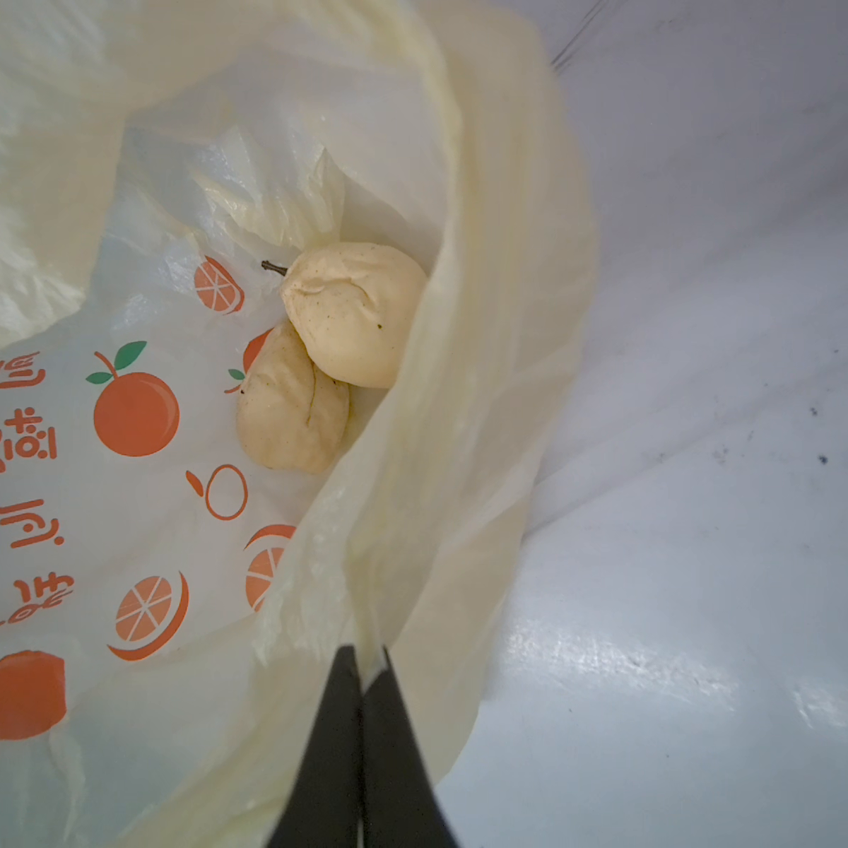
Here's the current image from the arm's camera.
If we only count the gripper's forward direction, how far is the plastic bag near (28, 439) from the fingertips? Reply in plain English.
The approach depth from the fingertips to the plastic bag near (28, 439) is about 13.6 centimeters.
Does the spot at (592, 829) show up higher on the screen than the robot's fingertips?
No.
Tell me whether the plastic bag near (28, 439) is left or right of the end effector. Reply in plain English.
From the hand's current position, the plastic bag near (28, 439) is to the left.
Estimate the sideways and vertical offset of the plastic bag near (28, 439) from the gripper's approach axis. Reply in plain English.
In the gripper's own frame, pointing the fingers straight at the plastic bag near (28, 439) calls for a shift of 16.3 centimeters to the left and 2.8 centimeters down.
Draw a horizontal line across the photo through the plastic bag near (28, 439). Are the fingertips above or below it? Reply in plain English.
The fingertips appear below the plastic bag near (28, 439) in the photo.
